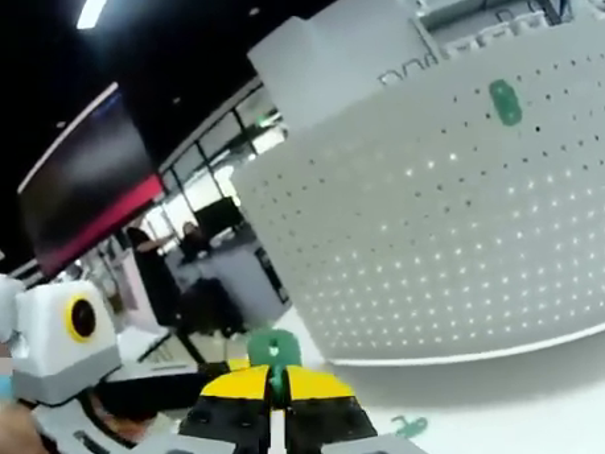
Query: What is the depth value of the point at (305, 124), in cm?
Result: Looks like 275.3 centimetres.
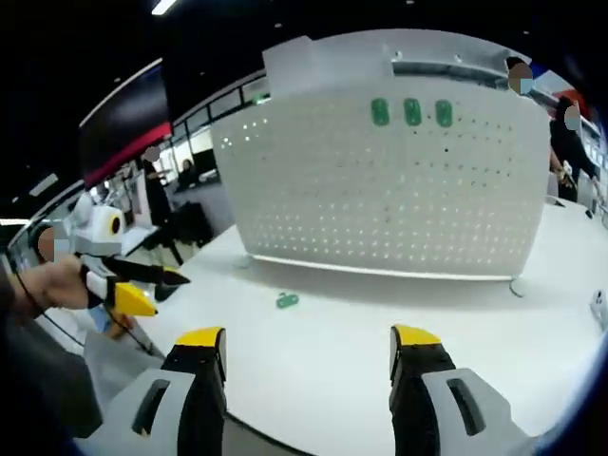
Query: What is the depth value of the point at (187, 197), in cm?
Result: Looks like 253.3 centimetres.
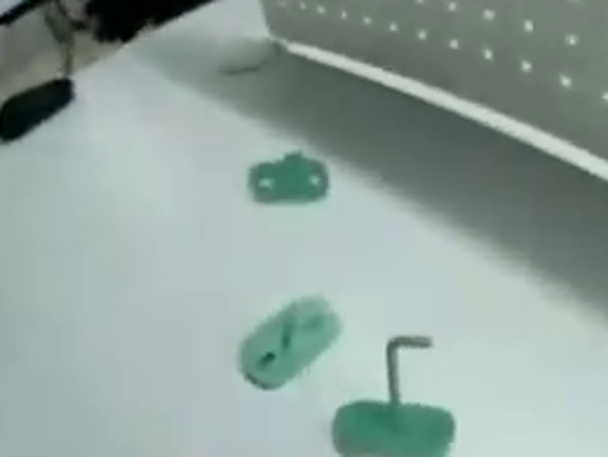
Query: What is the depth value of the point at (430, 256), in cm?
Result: Looks like 22.9 centimetres.
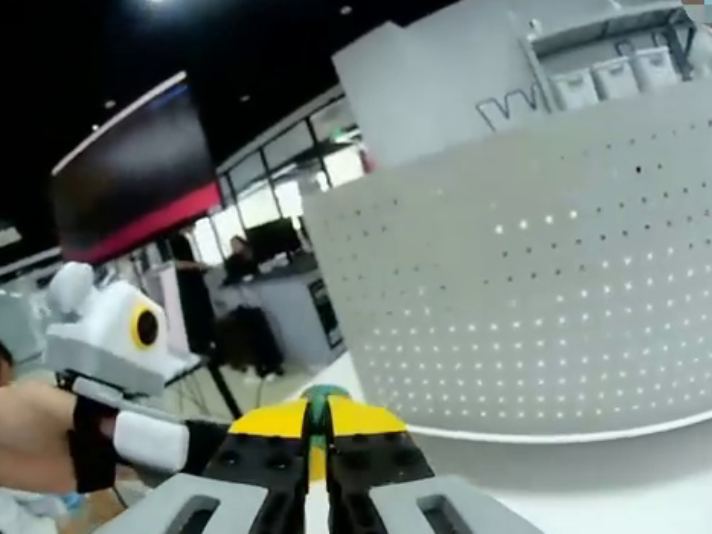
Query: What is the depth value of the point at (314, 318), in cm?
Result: Looks like 245.6 centimetres.
